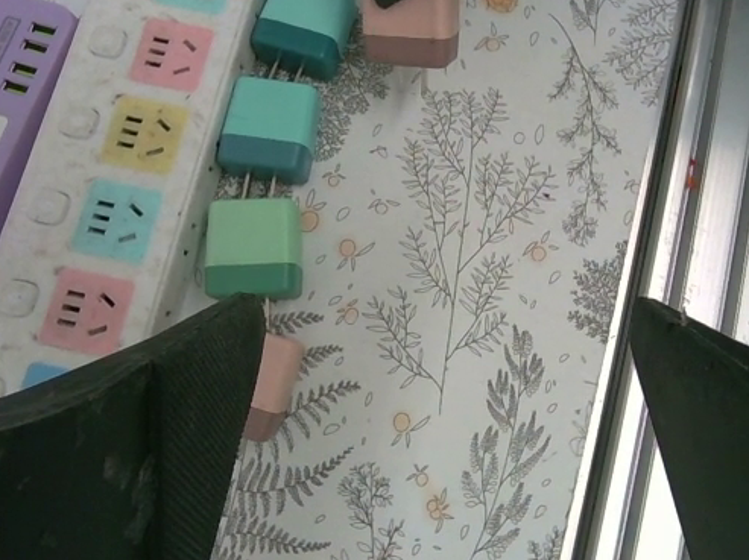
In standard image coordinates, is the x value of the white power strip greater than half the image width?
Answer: No
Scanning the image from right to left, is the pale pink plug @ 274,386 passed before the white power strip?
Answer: Yes
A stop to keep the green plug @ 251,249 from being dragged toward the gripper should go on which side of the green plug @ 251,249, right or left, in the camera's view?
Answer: Right
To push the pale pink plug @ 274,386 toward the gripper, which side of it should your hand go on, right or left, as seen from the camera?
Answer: Left
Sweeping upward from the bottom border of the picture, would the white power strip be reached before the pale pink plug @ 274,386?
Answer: No
